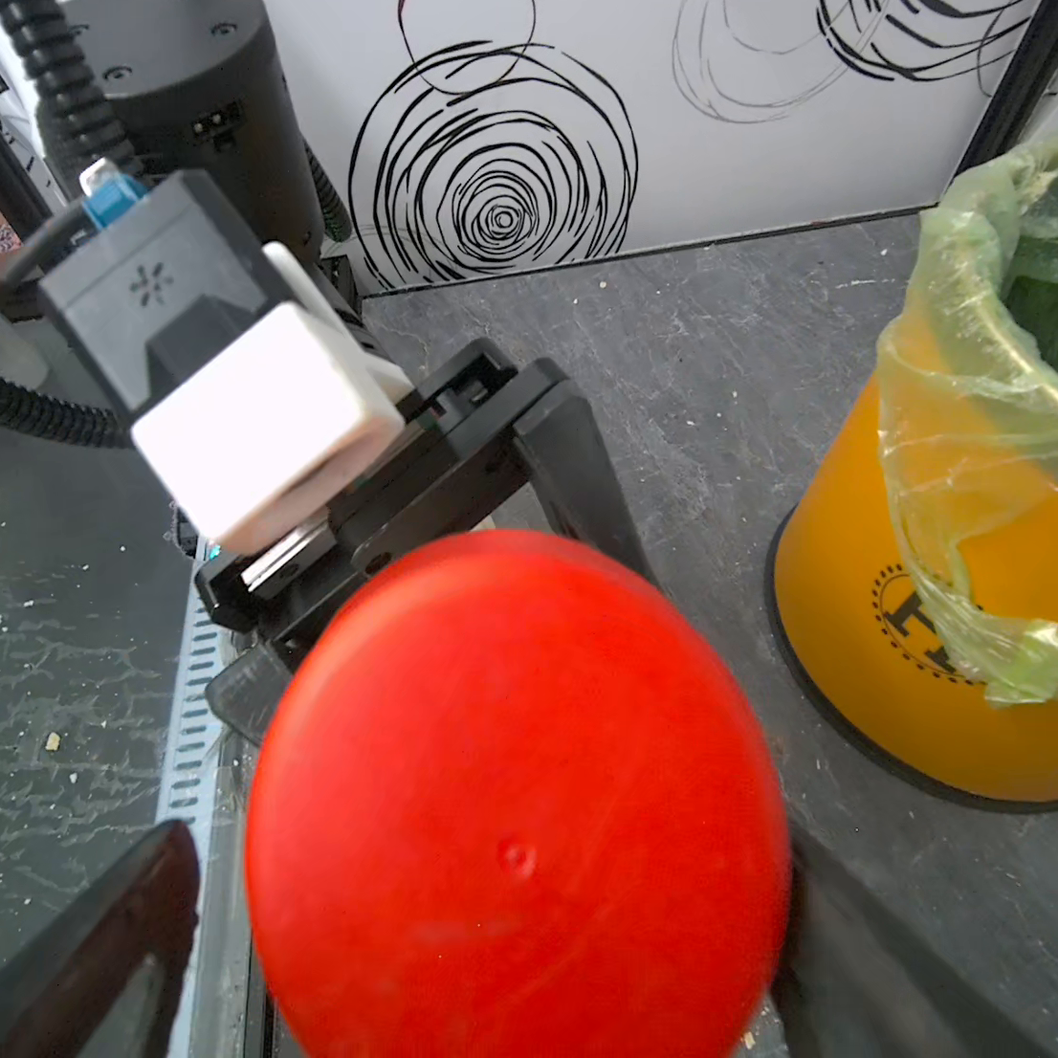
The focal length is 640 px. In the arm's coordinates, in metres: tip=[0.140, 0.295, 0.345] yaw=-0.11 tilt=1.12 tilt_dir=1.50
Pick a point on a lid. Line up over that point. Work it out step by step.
Lid: pixel (517, 796)
Going straight down, the gripper lands at: (480, 846)
Gap right in the picture ≈ 0.006 m
Gap up in the picture ≈ 0.000 m
Picture right, in the arm's axes = (cos(yaw), sin(yaw)) = (cos(-0.11), sin(-0.11)) = (0.994, -0.110)
Picture up, in the arm's axes = (-sin(yaw), cos(yaw)) = (0.110, 0.994)
Move = gap right × picture right + gap up × picture up = 0.006 × (0.994, -0.110) + 0.000 × (0.110, 0.994) = (0.006, -0.001) m
New position = tip + move = (0.140, 0.295) + (0.006, -0.001) = (0.146, 0.294) m
Distance to move = √(0.006² + (-0.001)²) = 0.006 m
Lined up before the move (within 0.02 m)? 0.006 < 0.02, so yes
